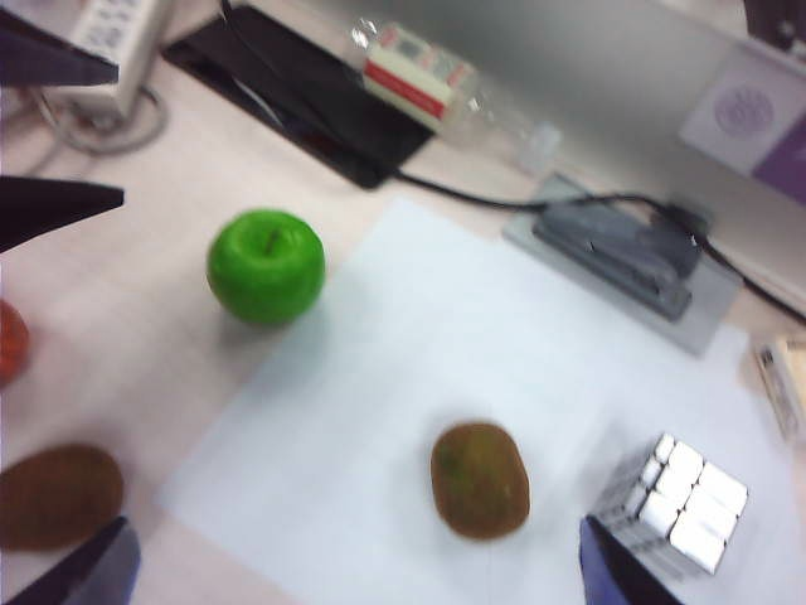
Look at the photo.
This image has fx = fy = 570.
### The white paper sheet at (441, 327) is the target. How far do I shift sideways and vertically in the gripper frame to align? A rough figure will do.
Right: 3 centimeters, down: 16 centimeters.

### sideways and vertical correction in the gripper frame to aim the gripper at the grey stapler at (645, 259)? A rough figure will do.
Right: 18 centimeters, down: 12 centimeters.

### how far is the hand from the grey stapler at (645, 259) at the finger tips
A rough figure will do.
About 39 centimeters.

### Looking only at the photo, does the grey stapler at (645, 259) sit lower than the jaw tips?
No.

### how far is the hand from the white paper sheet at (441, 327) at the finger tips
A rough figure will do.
About 34 centimeters.

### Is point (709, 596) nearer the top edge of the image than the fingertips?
No.

